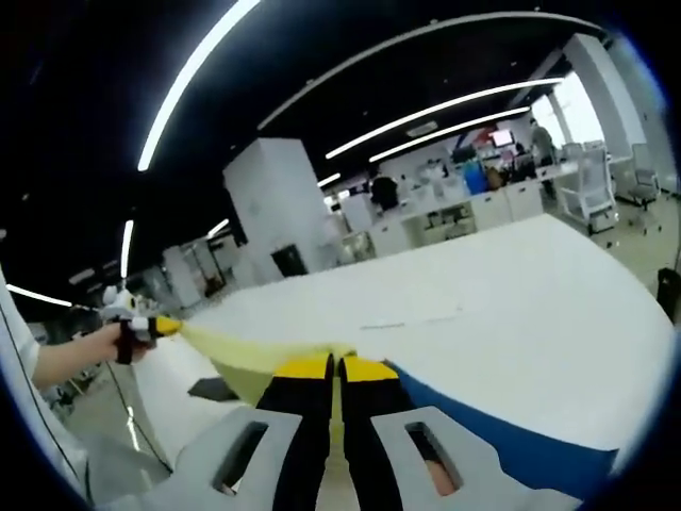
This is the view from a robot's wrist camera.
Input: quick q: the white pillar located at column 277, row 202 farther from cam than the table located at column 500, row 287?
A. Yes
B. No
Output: A.
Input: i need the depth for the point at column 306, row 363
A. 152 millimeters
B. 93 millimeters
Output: B.
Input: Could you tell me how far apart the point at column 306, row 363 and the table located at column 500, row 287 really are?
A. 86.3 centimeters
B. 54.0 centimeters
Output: B.
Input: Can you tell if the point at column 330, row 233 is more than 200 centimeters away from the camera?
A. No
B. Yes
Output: B.
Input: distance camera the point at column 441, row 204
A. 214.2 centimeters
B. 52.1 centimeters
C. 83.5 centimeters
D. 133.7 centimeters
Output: A.
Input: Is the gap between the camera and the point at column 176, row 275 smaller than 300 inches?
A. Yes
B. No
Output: A.
